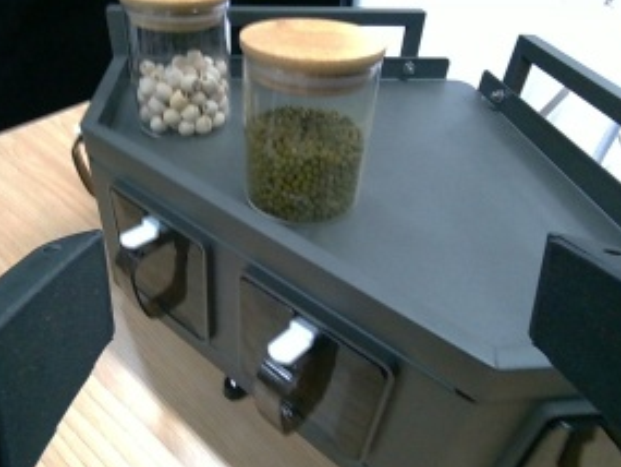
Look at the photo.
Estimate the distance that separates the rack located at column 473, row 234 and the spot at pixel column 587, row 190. About 9.0 cm.
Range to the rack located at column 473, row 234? About 25.1 cm.
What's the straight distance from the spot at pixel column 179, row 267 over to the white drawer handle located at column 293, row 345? About 9.6 cm.
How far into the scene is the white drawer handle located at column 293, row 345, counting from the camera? About 20.3 cm.
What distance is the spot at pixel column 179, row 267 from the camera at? About 26.5 cm.
